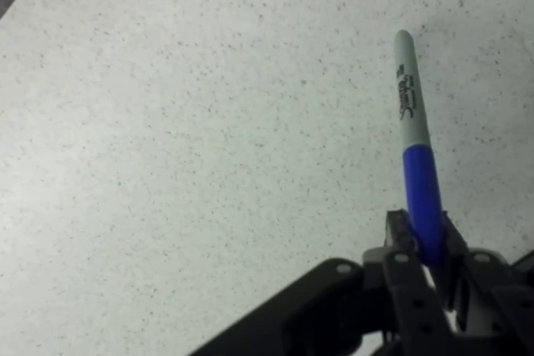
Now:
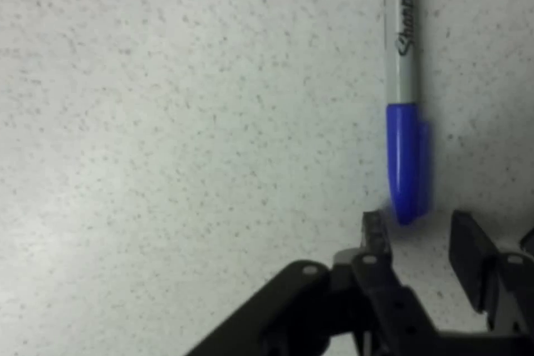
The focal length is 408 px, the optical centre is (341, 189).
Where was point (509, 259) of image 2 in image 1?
on the gripper
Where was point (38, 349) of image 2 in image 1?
[159, 317]
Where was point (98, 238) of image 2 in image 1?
[216, 252]
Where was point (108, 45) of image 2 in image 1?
[249, 141]
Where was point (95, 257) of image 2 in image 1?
[212, 264]
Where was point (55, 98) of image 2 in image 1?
[208, 166]
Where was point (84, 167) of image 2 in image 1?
[217, 209]
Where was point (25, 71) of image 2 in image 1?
[192, 148]
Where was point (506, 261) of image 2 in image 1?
on the gripper
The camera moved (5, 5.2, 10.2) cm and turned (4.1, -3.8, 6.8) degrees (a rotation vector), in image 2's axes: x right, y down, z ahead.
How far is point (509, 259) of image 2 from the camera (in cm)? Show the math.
In image 1: it moves with the camera, so can't triangulate
Estimated depth ~ 12.5 cm
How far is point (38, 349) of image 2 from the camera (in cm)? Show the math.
In image 1: (159, 317)
Lens distortion: small
Without the rotation = (159, 317) rotated by (-4.1, 3.8, -6.8) degrees = (204, 365)
Parallax in x = 204 - 38 = 166 px
Pixels from centre = 204 - 341 = -137 px
Depth = (focal length * move right - pixels from centre * move ahead) / parallax = (408 * 5 - (-137) * 10.2) / 166 = (2040 - (-1397.4)) / 166 = 3437.4 / 166 = 20.7 cm
